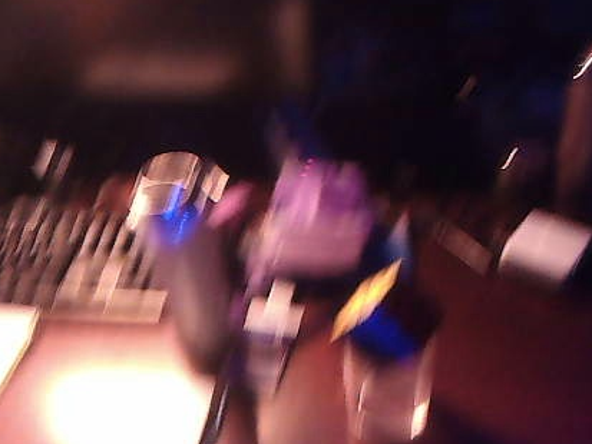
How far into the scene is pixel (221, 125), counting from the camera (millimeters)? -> 950 mm
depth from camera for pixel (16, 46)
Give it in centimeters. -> 87.5 cm
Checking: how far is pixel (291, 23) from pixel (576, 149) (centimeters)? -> 37.7 cm
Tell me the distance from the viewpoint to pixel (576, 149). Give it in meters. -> 0.773 m
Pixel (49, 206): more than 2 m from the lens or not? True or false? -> false
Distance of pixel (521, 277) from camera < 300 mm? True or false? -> false
